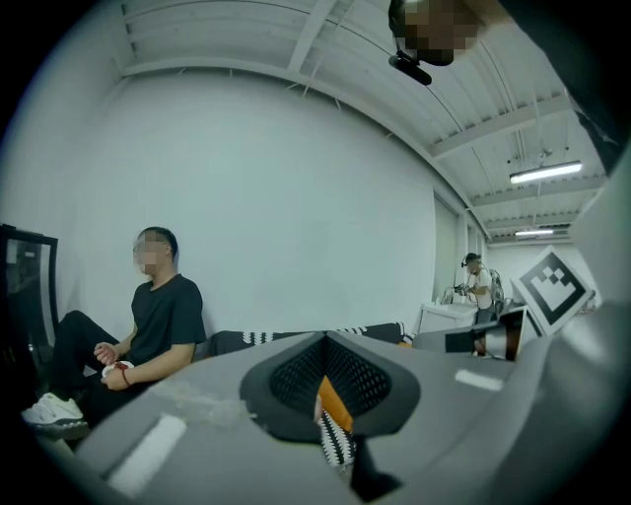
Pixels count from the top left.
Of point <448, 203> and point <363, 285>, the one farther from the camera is point <448, 203>.
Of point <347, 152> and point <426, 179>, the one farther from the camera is point <426, 179>.
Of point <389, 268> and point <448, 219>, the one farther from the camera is point <448, 219>.
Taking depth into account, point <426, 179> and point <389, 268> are 1.45 metres apart.
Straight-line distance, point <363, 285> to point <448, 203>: 2.48 metres.
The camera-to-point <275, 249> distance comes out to 0.85 metres.
